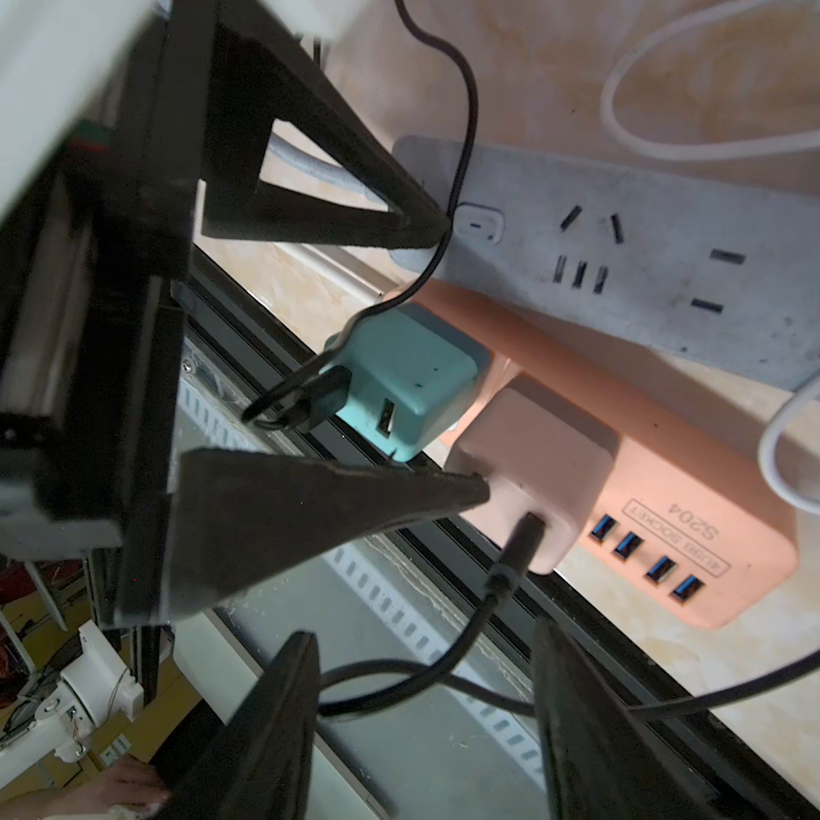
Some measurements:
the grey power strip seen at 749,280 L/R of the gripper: Right.
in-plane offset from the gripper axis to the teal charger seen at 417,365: Left by 0.1 in and up by 1.3 in.
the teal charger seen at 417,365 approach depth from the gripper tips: 2.8 in.
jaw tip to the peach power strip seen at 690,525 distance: 4.1 in.
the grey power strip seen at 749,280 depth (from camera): 4.7 in.
